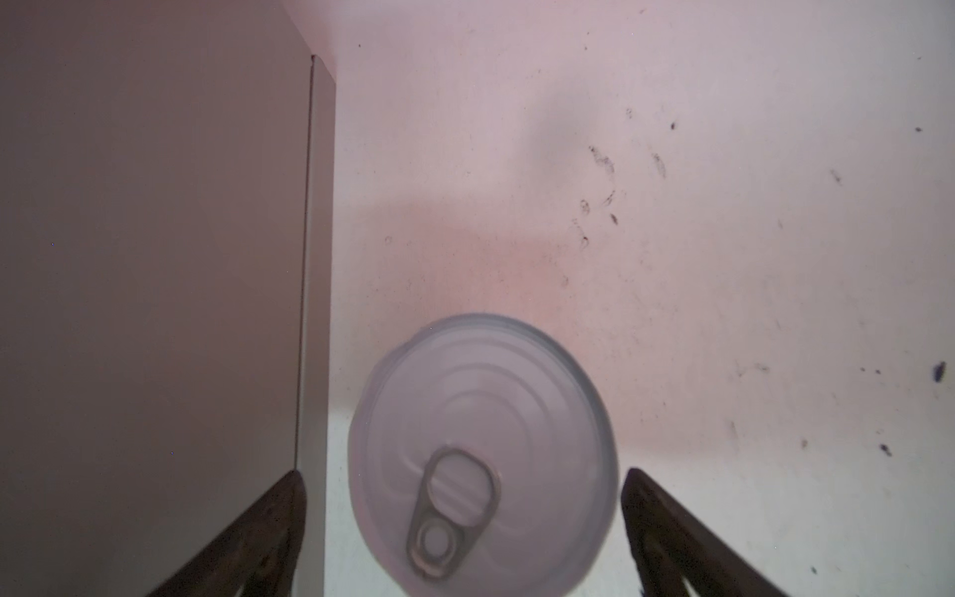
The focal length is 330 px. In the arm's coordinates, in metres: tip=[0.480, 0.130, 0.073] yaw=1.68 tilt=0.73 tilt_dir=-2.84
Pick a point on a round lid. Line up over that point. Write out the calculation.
Round lid: at (482, 454)
Spot straight below the gripper: (454, 488)
Offset right in the picture ≈ 0.009 m
Offset up in the picture ≈ 0.008 m
Picture right, in the arm's axes = (cos(yaw), sin(yaw)) = (cos(1.68), sin(1.68)) = (-0.109, 0.994)
Picture up, in the arm's axes = (-sin(yaw), cos(yaw)) = (-0.994, -0.109)
Move = offset right × picture right + offset up × picture up = 0.009 × (-0.109, 0.994) + 0.008 × (-0.994, -0.109) = (-0.009, 0.008) m
Target = tip + move = (0.480, 0.130) + (-0.009, 0.008) = (0.471, 0.138) m
Length of the move = √((-0.009)² + 0.008²) = 0.012 m
Lined up before moving (within 0.02 m)? 0.012 < 0.02, so yes
